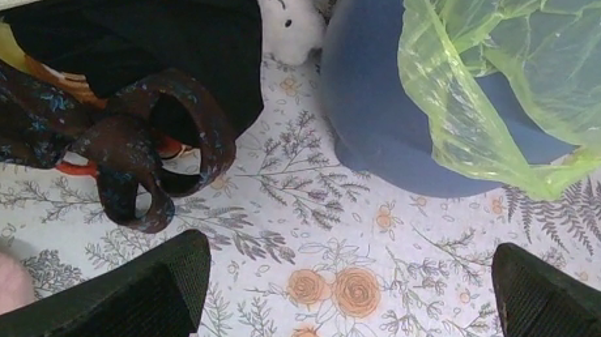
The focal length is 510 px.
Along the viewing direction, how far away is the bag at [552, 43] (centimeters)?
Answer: About 20.8 centimeters.
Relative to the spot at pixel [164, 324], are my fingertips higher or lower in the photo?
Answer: Higher.
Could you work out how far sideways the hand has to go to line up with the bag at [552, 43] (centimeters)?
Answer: Right by 8.1 centimeters.
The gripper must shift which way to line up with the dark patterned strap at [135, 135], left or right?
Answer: Left.
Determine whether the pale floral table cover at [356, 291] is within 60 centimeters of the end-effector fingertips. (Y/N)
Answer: Y.
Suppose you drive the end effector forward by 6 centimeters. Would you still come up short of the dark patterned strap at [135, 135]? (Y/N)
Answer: Y.
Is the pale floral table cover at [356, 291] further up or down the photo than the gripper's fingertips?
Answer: Down.
